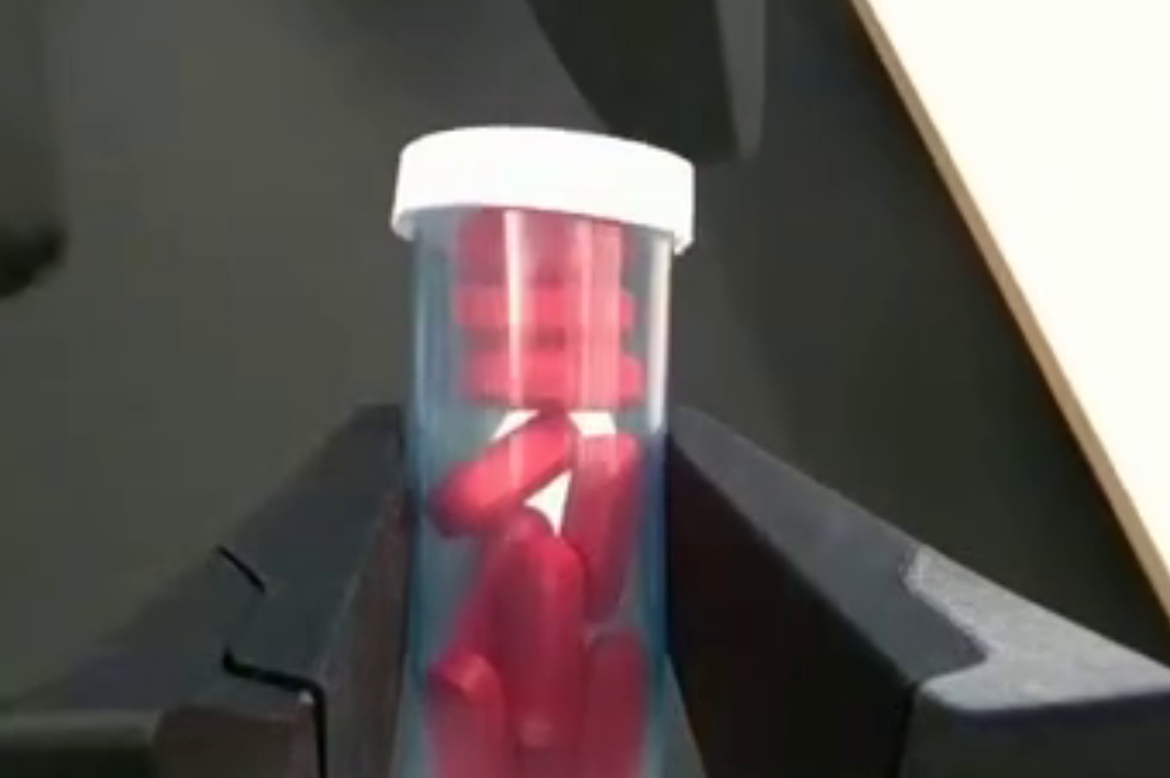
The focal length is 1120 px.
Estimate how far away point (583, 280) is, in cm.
9.0
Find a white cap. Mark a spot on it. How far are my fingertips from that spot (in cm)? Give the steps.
Where the fingertips would meet: pixel (558, 461), depth ≈ 10.9 cm
White cap: pixel (473, 166), depth ≈ 9.1 cm
Forward = object depth − fingertip depth = 9.1 − 10.9 = -1.8 cm
Right of the fingertips ≈ -0.9 cm
Down from the fingertips ≈ -2.7 cm
Total distance = √(forward² + right² + down²) = √((-1.8)² + (-0.9)² + (-2.7)²) = 3.4 cm
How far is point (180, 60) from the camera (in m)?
0.423
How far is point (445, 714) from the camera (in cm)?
8.8
